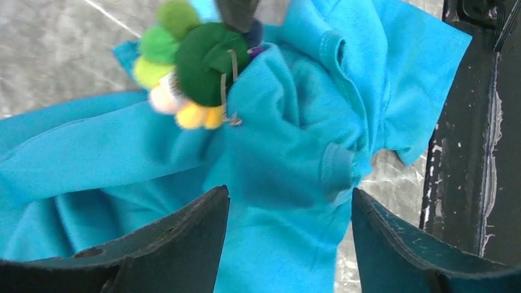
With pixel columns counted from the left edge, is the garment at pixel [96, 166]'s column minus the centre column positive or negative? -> negative
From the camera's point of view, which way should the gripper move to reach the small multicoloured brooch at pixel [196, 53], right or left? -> left
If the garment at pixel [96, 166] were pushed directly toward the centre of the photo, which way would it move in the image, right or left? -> right
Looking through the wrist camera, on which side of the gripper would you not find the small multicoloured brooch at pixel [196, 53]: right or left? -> right
